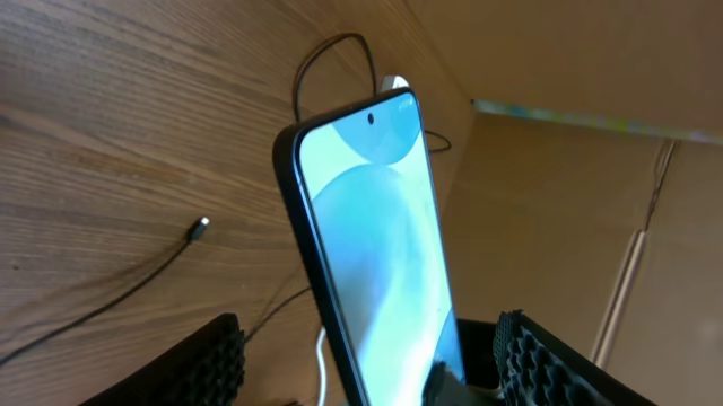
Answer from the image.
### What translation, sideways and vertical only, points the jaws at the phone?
left by 2 millimeters, up by 39 millimeters

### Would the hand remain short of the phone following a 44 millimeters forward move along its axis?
no

